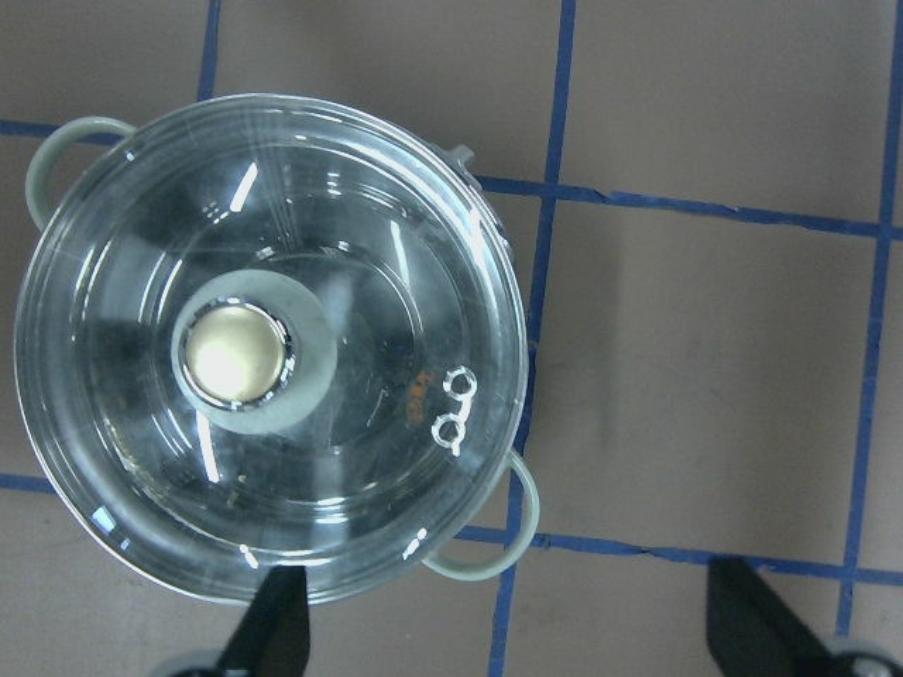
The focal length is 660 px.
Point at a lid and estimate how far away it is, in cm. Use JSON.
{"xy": [397, 284], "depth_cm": 37.7}
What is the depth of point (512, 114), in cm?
44.7
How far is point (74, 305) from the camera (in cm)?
32.5
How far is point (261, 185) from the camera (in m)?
0.35
